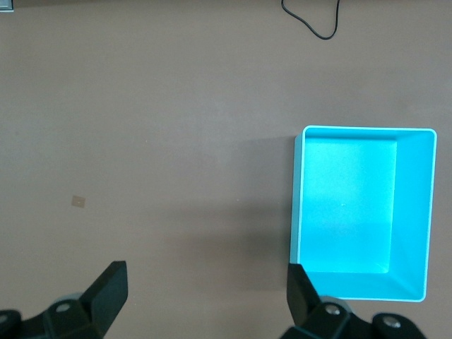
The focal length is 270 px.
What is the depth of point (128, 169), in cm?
59.9
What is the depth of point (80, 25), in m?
0.585
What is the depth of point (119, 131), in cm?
59.5
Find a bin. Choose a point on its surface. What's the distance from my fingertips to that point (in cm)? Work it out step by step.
Where the fingertips would meet: pixel (209, 270), depth ≈ 16.4 cm
Bin: pixel (414, 212), depth ≈ 52.5 cm
Ahead = object depth − fingertip depth = 52.5 − 16.4 = 36.1 cm
Right of the fingertips ≈ 37.2 cm
Down from the fingertips ≈ 2.1 cm
Straight-line distance = √(ahead² + right² + down²) = √(36.1² + 37.2² + 2.1²) = 51.9 cm
